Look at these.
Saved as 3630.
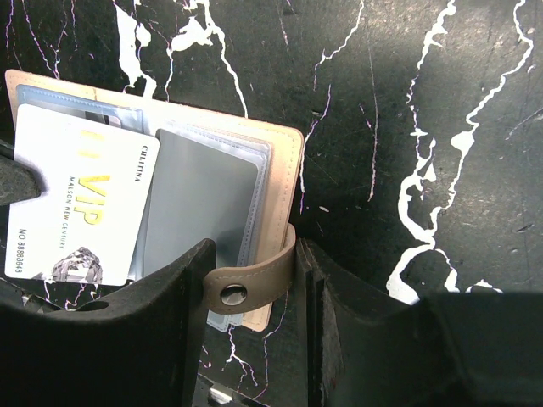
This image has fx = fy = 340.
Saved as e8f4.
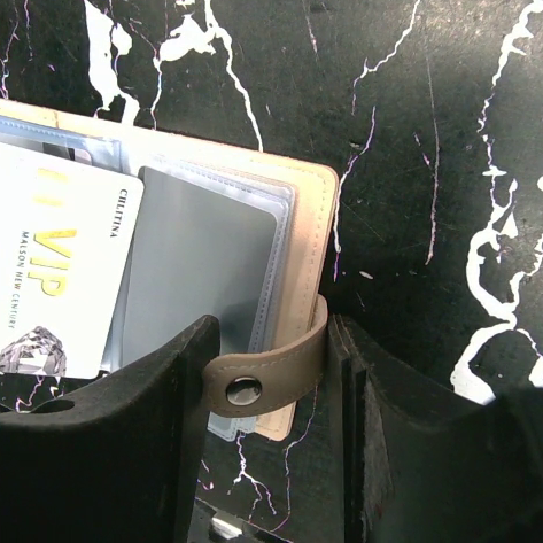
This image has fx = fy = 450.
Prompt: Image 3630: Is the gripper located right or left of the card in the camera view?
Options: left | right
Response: right

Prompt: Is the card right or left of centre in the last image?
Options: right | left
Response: left

